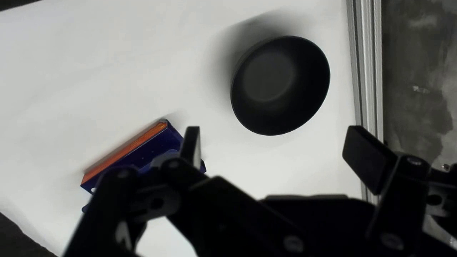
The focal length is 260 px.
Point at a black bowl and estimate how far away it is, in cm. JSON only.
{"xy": [280, 85], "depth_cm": 45.7}
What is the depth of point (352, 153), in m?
0.152
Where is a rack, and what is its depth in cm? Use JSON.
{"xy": [157, 143], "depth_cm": 43.3}
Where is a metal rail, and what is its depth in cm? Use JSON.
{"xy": [370, 89], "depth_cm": 47.2}
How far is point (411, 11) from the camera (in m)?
0.374
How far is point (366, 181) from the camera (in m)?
0.138
